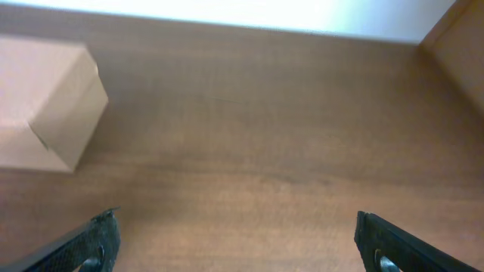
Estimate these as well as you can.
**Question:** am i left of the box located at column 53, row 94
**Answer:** nope

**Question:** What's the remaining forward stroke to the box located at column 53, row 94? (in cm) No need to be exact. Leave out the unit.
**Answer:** 18

